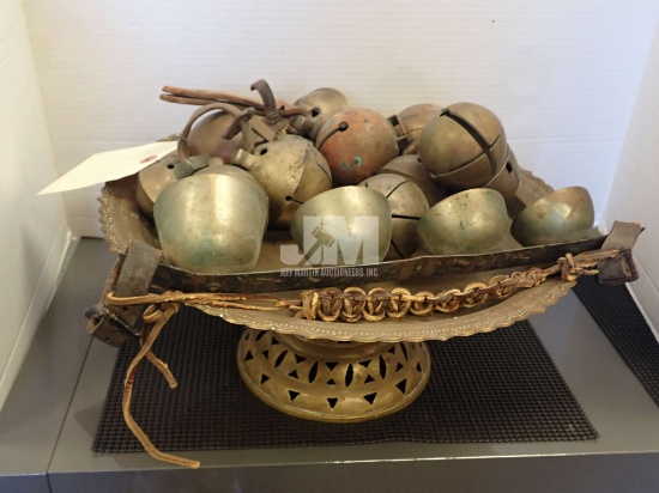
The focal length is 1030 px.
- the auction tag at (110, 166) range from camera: 80 cm
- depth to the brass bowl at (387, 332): 68 cm
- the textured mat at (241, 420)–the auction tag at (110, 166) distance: 22 cm
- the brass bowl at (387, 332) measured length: 32 cm
